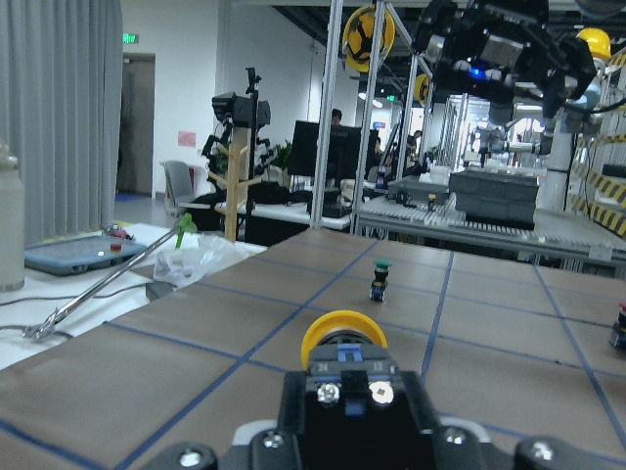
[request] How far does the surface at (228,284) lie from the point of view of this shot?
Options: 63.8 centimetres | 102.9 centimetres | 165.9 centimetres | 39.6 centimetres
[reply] 102.9 centimetres
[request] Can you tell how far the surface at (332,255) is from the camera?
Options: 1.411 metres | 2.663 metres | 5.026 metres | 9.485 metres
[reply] 1.411 metres
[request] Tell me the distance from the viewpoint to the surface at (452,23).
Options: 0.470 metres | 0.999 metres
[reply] 0.470 metres
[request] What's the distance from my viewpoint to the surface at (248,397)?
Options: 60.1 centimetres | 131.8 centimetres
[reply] 60.1 centimetres
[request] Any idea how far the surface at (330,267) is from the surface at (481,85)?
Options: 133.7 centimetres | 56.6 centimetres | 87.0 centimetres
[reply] 87.0 centimetres
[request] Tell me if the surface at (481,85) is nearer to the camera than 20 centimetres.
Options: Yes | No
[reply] No
